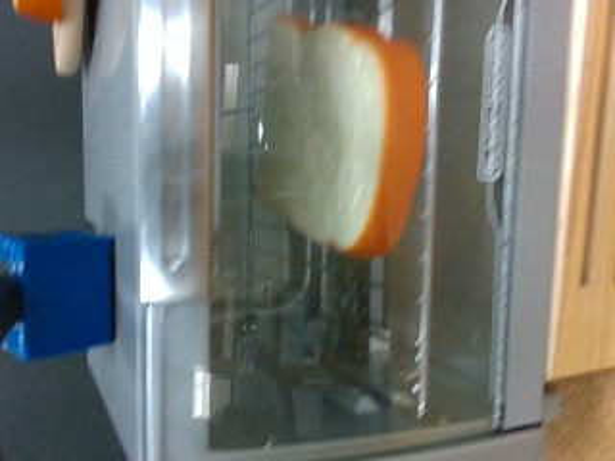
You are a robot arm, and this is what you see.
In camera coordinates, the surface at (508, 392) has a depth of 11 inches.
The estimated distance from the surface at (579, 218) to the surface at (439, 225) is 3 inches.
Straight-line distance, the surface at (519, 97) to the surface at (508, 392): 5 inches.
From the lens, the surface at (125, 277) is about 10 inches away.
